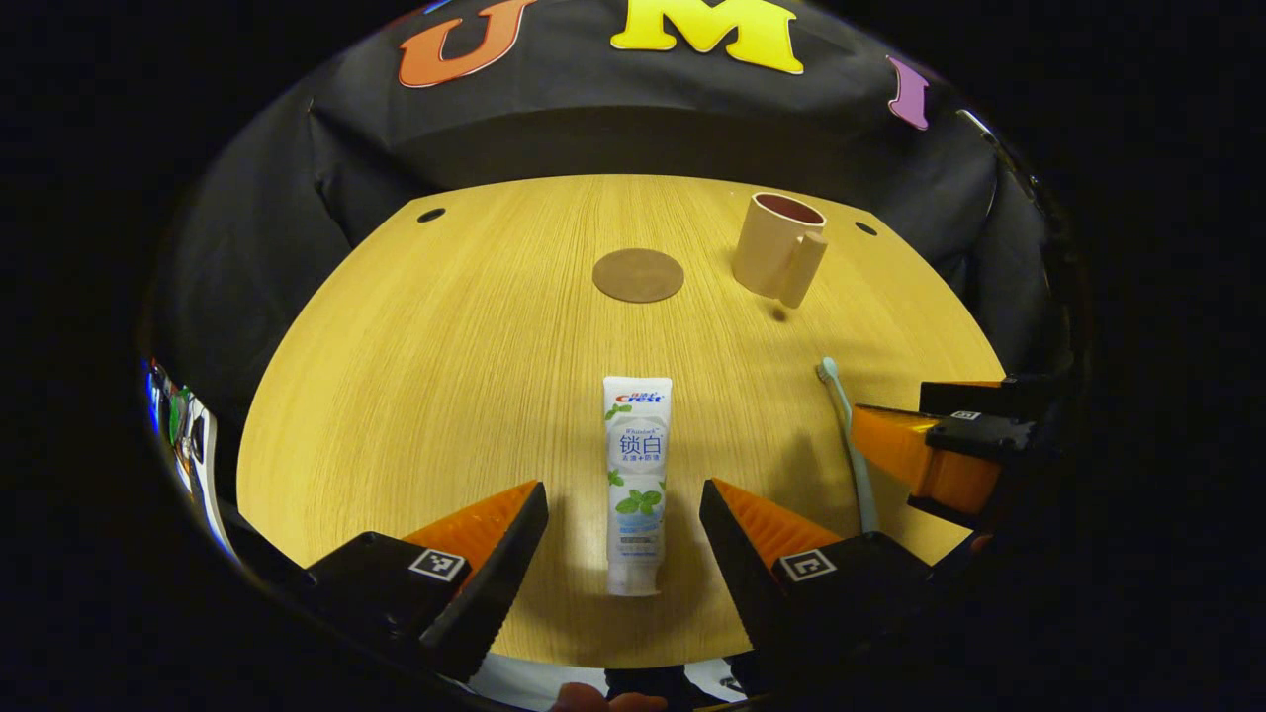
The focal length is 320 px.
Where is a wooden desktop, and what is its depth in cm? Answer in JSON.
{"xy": [444, 356], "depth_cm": 23.5}
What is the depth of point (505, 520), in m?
0.103
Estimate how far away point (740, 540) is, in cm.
9.1
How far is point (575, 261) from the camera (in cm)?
31.7
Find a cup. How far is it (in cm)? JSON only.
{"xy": [779, 246], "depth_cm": 24.7}
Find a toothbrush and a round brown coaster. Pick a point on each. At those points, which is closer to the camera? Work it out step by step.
Toothbrush: pixel (862, 486), depth ≈ 17.2 cm
Round brown coaster: pixel (637, 276), depth ≈ 30.2 cm
Comparison: 17.2 < 30.2
Answer: toothbrush
